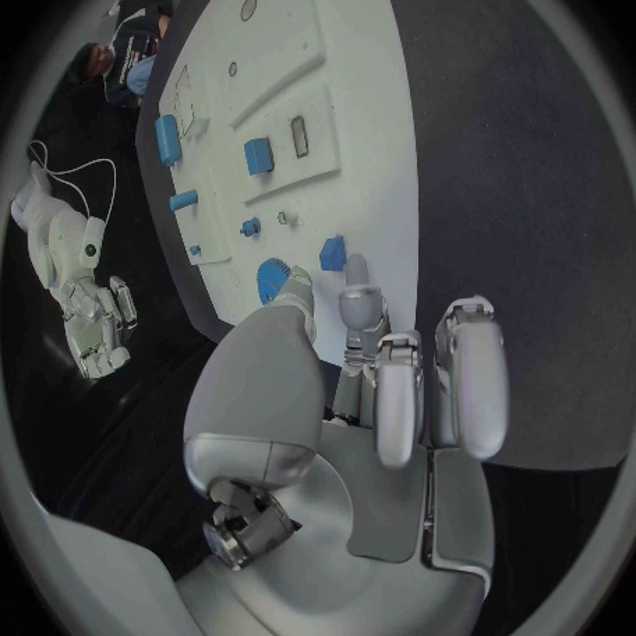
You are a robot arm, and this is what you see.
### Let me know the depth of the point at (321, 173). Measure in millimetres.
127

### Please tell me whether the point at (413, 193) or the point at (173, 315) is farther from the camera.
point at (173, 315)

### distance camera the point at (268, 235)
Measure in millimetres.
189

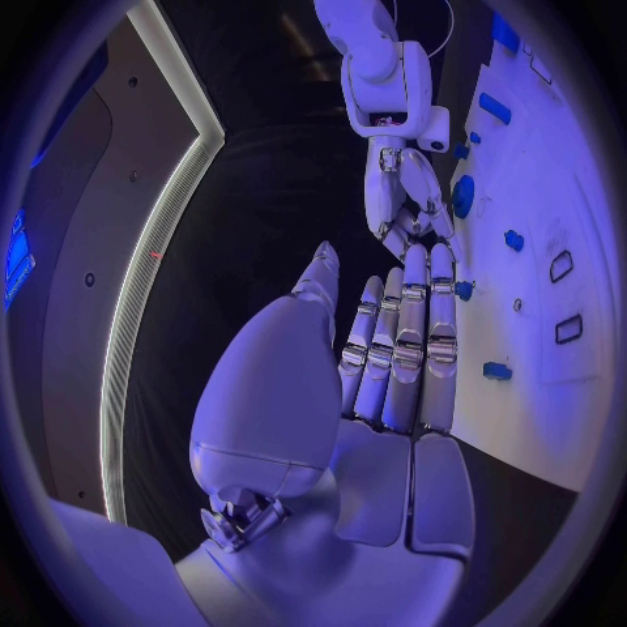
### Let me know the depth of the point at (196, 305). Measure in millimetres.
703

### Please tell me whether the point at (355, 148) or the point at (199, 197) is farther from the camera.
point at (199, 197)

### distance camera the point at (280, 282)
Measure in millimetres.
657

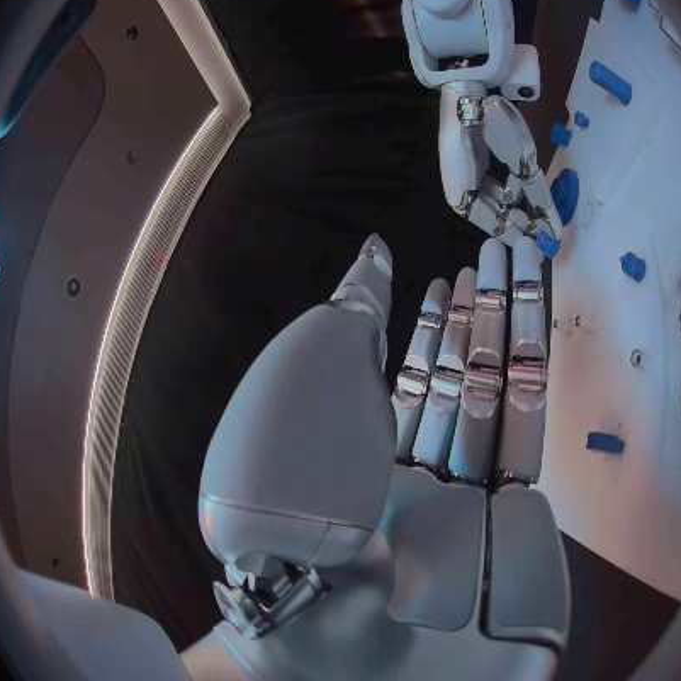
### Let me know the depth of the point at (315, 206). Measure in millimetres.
730

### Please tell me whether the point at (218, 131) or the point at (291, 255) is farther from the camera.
point at (218, 131)

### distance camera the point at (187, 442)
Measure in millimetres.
715

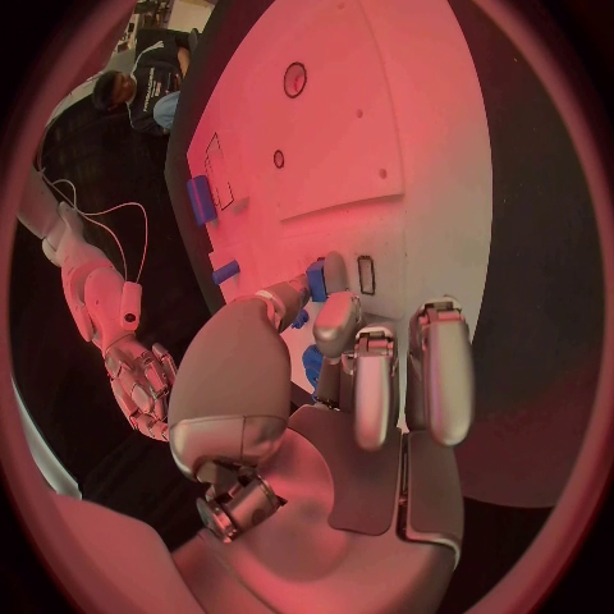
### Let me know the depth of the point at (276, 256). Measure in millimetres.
183

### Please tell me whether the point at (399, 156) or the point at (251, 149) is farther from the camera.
point at (251, 149)

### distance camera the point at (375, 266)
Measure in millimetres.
112

